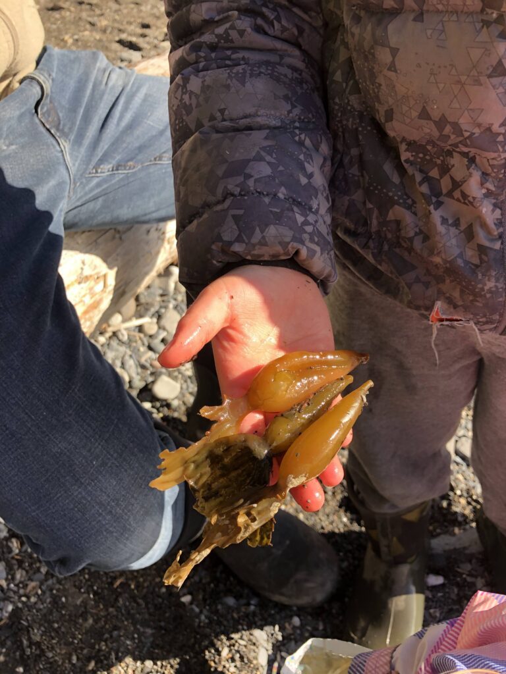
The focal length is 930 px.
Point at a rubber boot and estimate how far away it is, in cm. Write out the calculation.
Location: (389, 578)
Opposite edges: (380, 648), (398, 514)
Span in pixels = √((398 - 380)² + (648 - 514)²) = 135 px
Actual span ≈ 17.0 cm
Depth = focal length · actual span / span in pixels = 930 · 17.0 / 135 = 117.1 cm
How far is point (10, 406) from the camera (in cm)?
95.1
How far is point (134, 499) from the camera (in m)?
1.016
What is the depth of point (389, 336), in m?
0.982
